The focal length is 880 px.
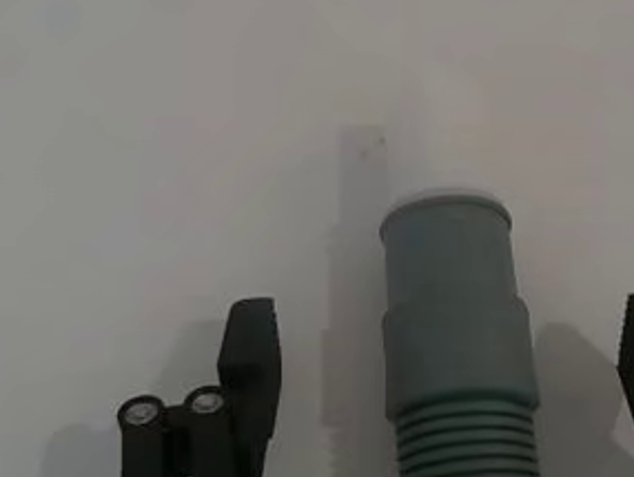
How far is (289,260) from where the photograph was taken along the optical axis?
19.4 cm

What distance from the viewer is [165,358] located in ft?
0.604

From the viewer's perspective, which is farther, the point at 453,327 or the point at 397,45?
the point at 397,45

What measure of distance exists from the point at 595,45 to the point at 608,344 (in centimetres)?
8.3

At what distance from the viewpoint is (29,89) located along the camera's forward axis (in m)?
0.214

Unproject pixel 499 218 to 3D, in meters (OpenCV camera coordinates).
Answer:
(0.036, -0.004, 0.168)

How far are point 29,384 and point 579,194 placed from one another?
0.126 m

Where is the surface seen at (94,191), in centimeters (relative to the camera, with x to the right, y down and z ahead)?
(-4.9, -1.1, 20.2)

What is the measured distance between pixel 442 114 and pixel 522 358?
7.3 cm

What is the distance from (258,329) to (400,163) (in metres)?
0.056

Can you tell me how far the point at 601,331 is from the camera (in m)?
0.183

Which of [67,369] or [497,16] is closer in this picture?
[67,369]

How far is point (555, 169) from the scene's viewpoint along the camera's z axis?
0.666 feet

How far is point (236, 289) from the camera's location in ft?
0.625

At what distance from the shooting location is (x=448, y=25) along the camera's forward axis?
224 mm

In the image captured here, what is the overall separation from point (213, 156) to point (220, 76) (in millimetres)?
23

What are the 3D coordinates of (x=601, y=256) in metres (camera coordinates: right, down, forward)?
(0.065, 0.004, 0.193)

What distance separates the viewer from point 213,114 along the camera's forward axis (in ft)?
0.694

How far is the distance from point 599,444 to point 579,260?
42mm

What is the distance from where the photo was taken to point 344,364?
182 mm
